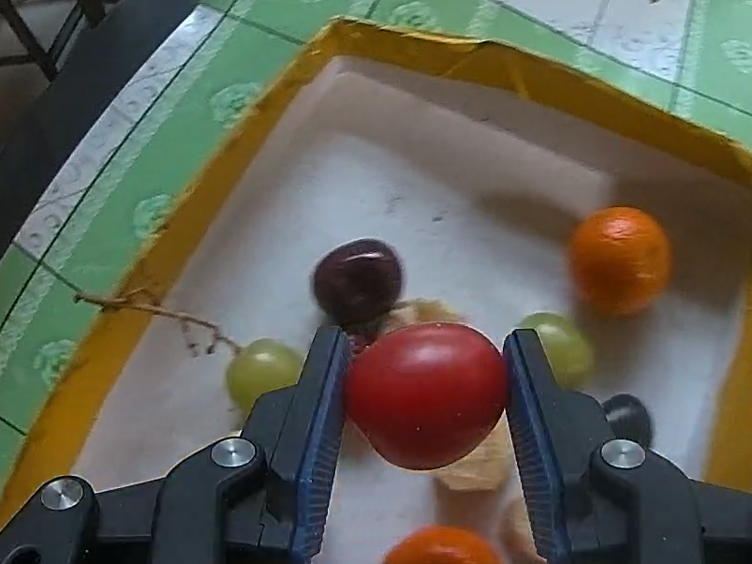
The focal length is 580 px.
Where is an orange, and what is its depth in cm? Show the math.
Pixel: (620, 246)
Endpoints: (619, 206), (619, 315)
Size in pixels = 315 − 206 = 109 px
True size ≈ 3.5 cm
Distance = focal length × true size / size in pixels = 580 × 3.5 / 109 = 18.6 cm
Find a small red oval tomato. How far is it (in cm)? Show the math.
Pixel: (428, 391)
Endpoints: (369, 440), (489, 341)
Size in pixels = √((489 − 369)² + (440 − 341)²) = 156 px
True size ≈ 3.0 cm
Distance = focal length × true size / size in pixels = 580 × 3.0 / 156 = 11.2 cm
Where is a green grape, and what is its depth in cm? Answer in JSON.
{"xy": [568, 352], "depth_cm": 17.1}
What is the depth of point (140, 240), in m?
0.20
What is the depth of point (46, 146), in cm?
22.7
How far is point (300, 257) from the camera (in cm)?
20.2
